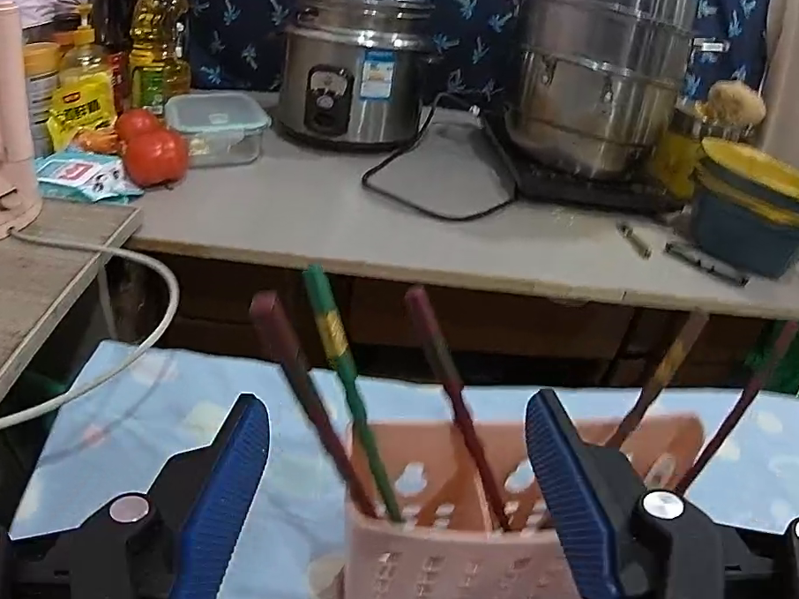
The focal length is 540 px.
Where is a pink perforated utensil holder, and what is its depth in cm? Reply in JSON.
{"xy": [455, 553], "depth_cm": 19.7}
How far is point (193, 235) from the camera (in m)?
0.588
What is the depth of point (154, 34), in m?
0.784
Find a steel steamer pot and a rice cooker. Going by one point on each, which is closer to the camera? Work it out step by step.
Steel steamer pot: pixel (605, 61), depth ~ 67.3 cm
Rice cooker: pixel (354, 73), depth ~ 77.4 cm
Comparison: 67.3 < 77.4
Answer: steel steamer pot
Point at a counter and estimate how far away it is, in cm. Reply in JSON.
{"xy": [393, 223], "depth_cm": 66.8}
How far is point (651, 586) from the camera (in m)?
0.060
